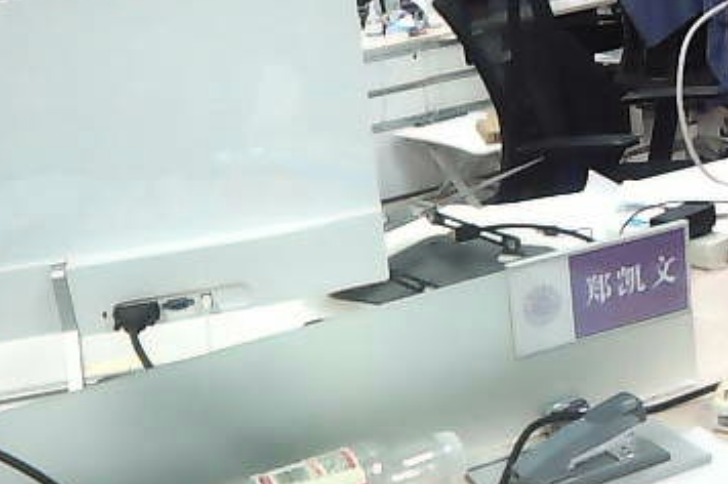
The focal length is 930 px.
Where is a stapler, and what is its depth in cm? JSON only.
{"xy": [595, 450], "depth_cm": 76.0}
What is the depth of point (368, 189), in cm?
88.9
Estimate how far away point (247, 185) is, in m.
0.874
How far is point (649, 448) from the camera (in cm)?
78.7
